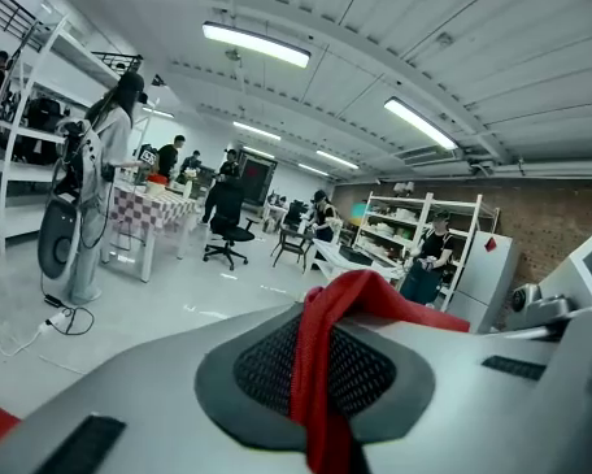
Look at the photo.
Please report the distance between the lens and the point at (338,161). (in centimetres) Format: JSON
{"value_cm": 463.1}
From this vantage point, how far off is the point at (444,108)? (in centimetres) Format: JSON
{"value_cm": 153.8}
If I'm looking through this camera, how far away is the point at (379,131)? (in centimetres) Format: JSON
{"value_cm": 306.0}
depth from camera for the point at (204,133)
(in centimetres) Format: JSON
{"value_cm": 446.7}
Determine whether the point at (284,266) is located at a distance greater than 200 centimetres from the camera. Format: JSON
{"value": true}
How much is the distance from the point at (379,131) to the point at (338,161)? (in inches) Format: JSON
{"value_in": 64.5}
